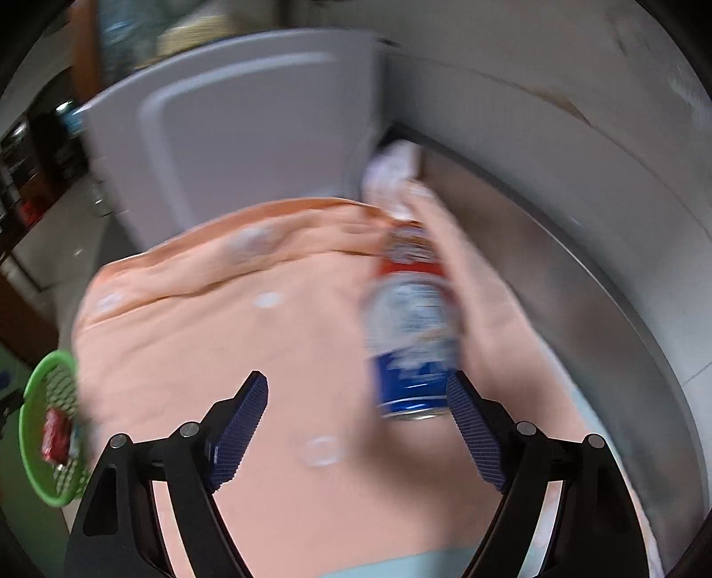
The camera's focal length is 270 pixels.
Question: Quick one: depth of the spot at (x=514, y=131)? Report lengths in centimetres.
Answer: around 19 centimetres

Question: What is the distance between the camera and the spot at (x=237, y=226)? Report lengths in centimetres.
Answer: around 26 centimetres

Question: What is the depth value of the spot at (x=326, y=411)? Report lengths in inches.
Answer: around 8 inches

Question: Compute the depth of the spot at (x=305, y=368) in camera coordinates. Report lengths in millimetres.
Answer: around 233 millimetres

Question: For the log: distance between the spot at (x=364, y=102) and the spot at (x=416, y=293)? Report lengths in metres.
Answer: around 0.21 metres

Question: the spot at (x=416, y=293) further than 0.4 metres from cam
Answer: no

